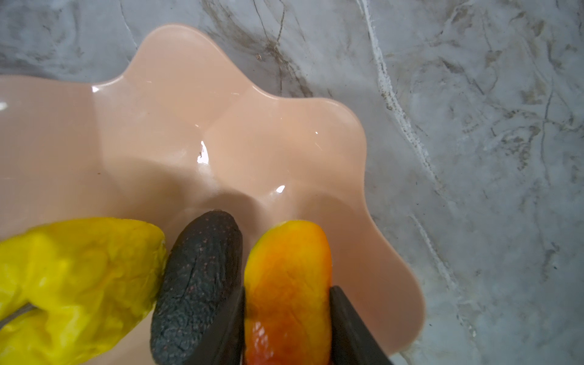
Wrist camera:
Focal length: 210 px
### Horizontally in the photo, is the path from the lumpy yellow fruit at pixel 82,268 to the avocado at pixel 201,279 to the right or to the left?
right

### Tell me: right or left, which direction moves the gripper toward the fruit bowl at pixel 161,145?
left

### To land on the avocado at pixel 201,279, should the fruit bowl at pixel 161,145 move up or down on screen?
down

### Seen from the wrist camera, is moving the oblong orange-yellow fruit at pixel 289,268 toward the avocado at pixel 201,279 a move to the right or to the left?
left

